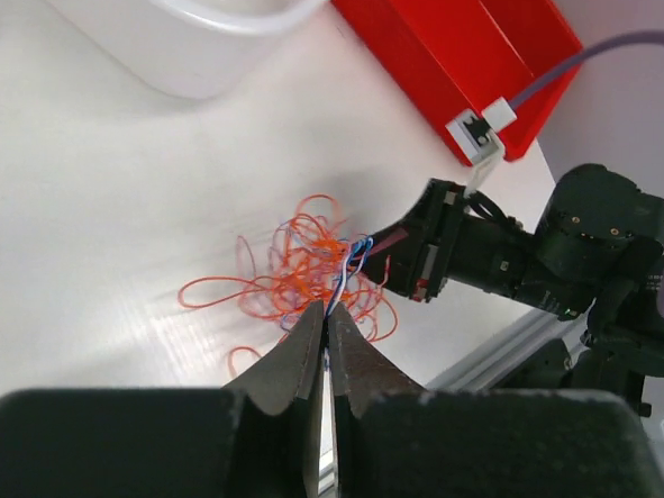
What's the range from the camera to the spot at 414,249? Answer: About 365 millimeters
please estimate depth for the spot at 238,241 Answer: About 410 millimeters
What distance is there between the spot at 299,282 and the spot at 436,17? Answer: About 453 millimeters
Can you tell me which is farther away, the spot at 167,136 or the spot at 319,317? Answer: The spot at 167,136
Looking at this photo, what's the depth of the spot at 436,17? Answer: About 632 millimeters
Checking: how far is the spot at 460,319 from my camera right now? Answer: About 524 millimeters
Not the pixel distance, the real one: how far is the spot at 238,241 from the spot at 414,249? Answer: About 161 millimeters
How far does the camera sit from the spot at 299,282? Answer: About 425 millimeters
